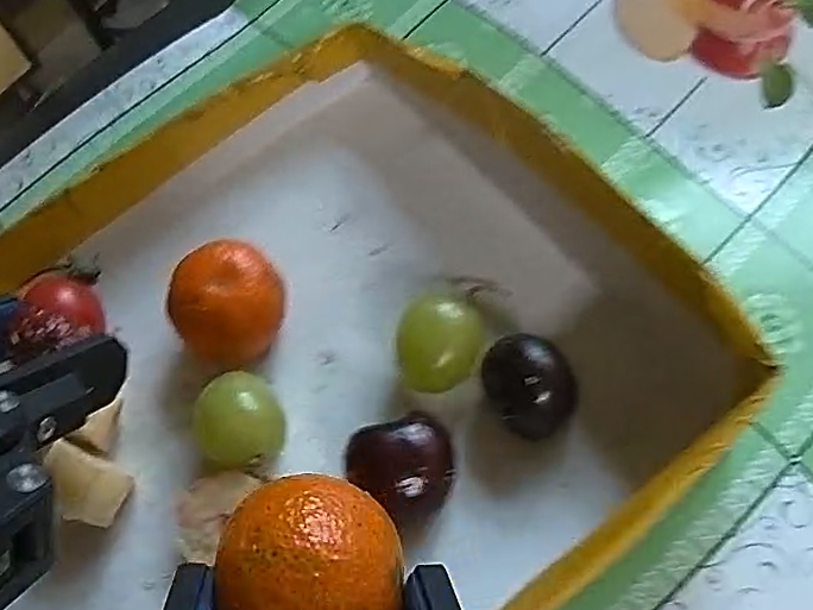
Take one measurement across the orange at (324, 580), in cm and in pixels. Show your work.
Real span ≈ 3.0 cm
Opposite edges: (214, 580), (401, 580)
Span in pixels = 401 - 214 = 187 px
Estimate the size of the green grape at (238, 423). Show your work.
Real span ≈ 2.6 cm
Opposite edges: (221, 375), (252, 463)
Span in pixels = sqrt((252 - 221)^2 + (463 - 375)^2) = 93 px
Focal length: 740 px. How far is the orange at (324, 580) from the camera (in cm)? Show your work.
Depth = focal length * real span / span in pixels = 740 * 3.0 / 187 = 11.9 cm
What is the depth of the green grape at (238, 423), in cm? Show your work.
Depth = focal length * real span / span in pixels = 740 * 2.6 / 93 = 20.7 cm
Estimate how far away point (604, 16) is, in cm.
22.9
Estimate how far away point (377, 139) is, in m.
0.246
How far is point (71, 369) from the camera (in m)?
0.163
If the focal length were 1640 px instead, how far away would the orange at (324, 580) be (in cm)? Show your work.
Depth = focal length * real span / span in pixels = 1640 * 3.0 / 187 = 26.3 cm
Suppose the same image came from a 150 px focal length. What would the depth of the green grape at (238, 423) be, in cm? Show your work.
Depth = focal length * real span / span in pixels = 150 * 2.6 / 93 = 4.2 cm
